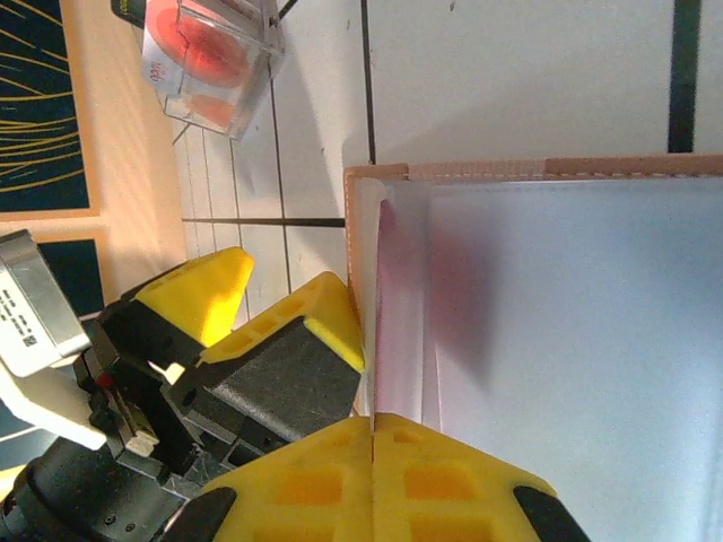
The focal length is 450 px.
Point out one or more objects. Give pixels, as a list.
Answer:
- clear case (209,62)

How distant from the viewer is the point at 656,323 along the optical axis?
0.243 ft

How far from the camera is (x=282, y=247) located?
0.26 metres

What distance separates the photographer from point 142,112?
2.093 ft

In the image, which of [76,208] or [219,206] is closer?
[219,206]

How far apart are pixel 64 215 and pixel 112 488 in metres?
0.57

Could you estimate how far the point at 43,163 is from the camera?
59.0cm

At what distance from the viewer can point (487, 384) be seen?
0.11 meters

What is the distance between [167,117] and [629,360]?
0.71 m

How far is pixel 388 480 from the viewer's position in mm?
65

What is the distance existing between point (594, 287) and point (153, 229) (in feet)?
2.24

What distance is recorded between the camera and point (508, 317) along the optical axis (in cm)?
10.3

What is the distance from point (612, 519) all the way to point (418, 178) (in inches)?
3.80

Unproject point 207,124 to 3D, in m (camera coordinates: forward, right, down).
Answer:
(0.291, -0.101, -0.099)

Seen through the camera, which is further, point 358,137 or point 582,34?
point 358,137

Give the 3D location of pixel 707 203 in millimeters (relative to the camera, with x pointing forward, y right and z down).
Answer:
(66, 52, -11)

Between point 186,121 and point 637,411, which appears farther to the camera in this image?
point 186,121

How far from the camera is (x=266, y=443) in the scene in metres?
0.15
